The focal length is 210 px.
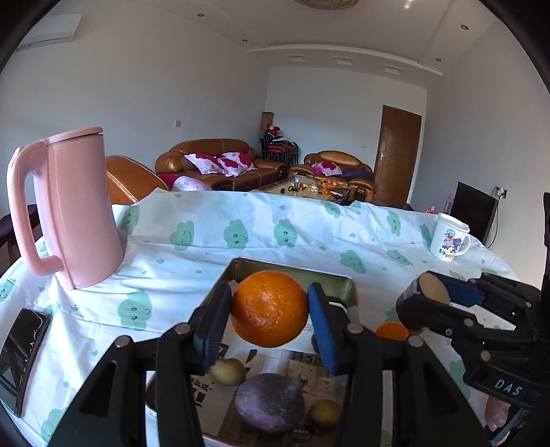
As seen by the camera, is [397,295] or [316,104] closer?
[397,295]

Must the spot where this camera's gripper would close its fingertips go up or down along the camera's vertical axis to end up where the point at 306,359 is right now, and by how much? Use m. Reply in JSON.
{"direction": "down", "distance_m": 0.086}

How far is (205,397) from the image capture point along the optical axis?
0.128 meters

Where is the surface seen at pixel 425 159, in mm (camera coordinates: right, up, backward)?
(3005, 1453, -3023)

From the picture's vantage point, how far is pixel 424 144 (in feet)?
10.106

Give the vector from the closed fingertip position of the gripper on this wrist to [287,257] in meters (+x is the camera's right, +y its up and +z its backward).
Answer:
(0.030, -0.002, -0.210)

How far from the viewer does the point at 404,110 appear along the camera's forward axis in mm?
3066

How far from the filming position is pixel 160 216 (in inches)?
13.74

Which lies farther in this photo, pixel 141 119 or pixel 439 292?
pixel 141 119

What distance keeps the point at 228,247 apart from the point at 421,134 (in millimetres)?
4698

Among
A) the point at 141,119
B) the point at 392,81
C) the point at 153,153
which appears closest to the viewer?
the point at 141,119

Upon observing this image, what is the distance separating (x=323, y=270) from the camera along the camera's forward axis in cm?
31.9

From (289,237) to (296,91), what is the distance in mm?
4670

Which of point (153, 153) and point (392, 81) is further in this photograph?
point (392, 81)

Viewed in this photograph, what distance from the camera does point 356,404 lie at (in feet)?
0.133

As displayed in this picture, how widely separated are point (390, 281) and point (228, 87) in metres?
3.862

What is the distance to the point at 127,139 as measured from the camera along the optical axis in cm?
179.0

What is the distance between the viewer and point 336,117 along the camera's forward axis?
3.711m

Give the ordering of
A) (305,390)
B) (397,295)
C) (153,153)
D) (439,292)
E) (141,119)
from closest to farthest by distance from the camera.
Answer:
(439,292)
(305,390)
(397,295)
(141,119)
(153,153)

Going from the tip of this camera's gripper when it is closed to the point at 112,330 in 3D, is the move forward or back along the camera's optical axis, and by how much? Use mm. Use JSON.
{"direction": "forward", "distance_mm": 32}

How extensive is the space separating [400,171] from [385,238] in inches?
165.93

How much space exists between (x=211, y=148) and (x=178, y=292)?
9.659 ft

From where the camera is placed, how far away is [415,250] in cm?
40.9

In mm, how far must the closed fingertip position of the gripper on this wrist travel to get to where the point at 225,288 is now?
30

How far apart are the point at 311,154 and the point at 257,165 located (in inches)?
49.16

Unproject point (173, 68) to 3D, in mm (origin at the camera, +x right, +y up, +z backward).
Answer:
(-1254, 2187, -1898)

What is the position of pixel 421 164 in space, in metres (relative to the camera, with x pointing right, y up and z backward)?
(3.057, 1.422, -3.210)
